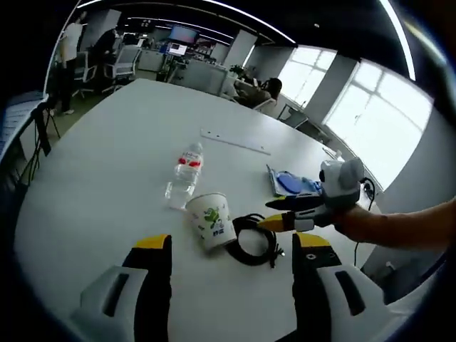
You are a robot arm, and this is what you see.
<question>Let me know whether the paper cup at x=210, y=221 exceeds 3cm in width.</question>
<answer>Yes.</answer>
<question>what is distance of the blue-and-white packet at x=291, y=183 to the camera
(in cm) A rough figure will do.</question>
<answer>49cm.</answer>
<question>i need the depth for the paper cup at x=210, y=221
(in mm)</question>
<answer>216mm.</answer>
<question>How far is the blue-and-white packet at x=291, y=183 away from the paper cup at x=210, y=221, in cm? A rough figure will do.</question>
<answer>36cm.</answer>
